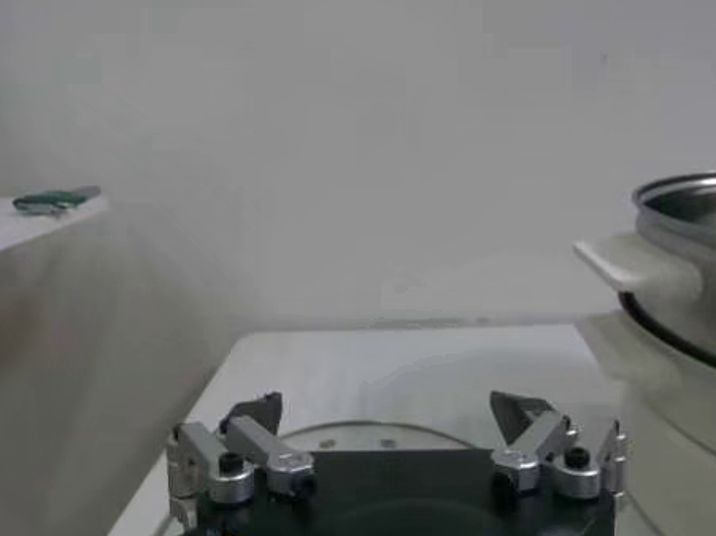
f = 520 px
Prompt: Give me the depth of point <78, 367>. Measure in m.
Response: 0.778 m.

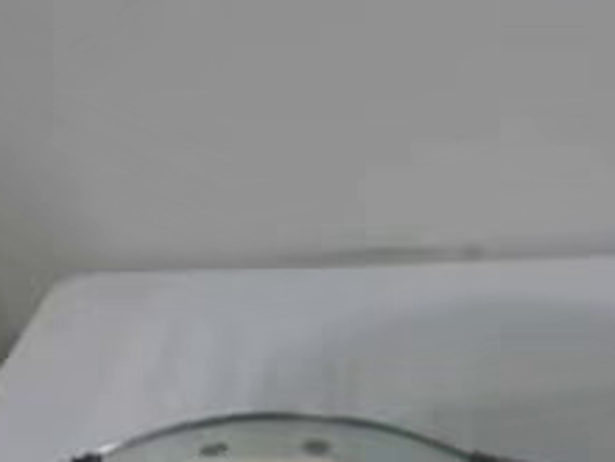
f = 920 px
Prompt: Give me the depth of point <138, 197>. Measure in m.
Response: 0.717 m.

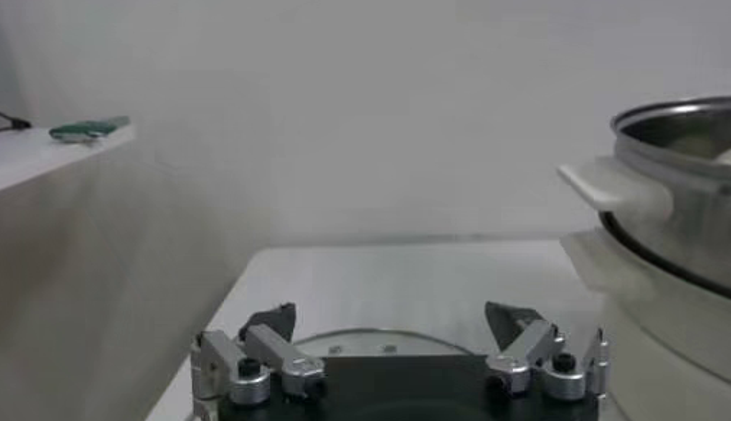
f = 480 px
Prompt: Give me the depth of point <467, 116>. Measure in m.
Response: 0.643 m.

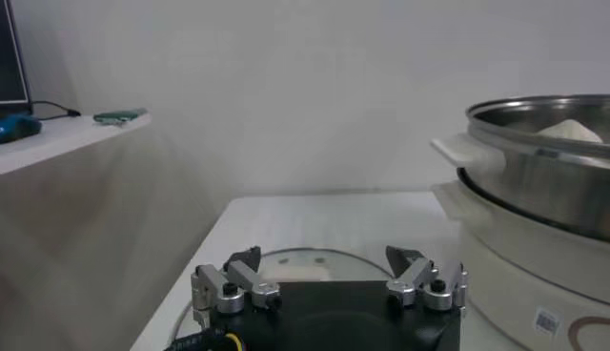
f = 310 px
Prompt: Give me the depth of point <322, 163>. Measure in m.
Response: 0.692 m.

